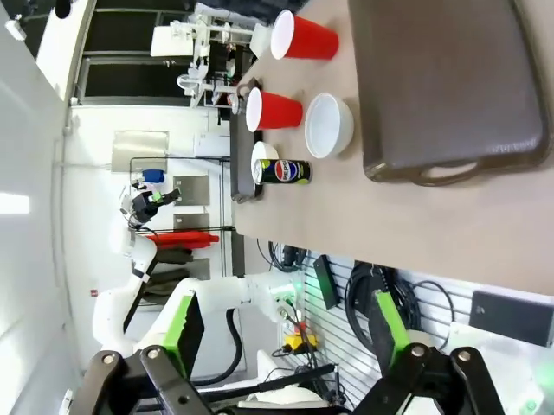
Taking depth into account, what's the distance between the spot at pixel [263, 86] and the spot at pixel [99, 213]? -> 3.45 metres
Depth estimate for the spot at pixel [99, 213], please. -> 3.52 metres
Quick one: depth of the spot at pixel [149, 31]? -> 3.64 metres
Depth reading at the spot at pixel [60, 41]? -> 2.93 metres
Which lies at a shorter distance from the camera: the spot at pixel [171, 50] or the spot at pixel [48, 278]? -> the spot at pixel [171, 50]
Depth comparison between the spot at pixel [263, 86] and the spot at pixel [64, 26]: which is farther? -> the spot at pixel [64, 26]
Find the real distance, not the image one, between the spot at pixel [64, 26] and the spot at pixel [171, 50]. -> 2.11 metres
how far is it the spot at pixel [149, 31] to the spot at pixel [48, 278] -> 3.52 metres
